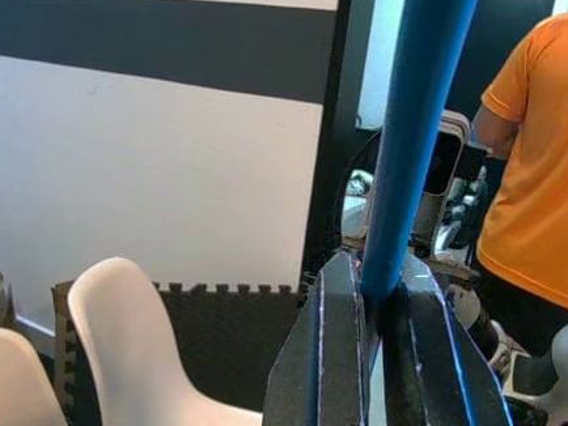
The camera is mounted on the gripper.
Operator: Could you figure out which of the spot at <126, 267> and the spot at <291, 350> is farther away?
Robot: The spot at <126, 267> is farther.
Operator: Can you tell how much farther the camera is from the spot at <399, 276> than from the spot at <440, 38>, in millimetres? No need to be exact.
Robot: Something like 27 mm.
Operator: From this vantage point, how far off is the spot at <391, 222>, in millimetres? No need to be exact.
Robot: About 78 mm from the camera.
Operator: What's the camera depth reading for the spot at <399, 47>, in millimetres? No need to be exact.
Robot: Its depth is about 63 mm.
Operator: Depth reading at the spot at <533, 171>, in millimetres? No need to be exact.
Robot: Approximately 978 mm.
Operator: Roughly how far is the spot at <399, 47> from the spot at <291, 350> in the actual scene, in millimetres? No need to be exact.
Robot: That's roughly 44 mm.
